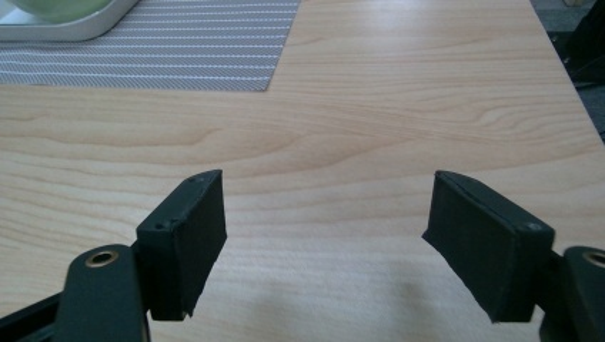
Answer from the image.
Nearer to camera: point (313,22), or point (388,327)? Point (388,327).
Nearer to camera: point (588,190), or point (393,52)? Point (588,190).
Nearer to camera: point (234,69), or point (498,107)? Point (498,107).
Give me the range from the camera to point (498,128). Measure in cm. 16.2 centimeters.
How far is point (234,69) to point (393,52)? Measure in cm. 11.0 centimeters.
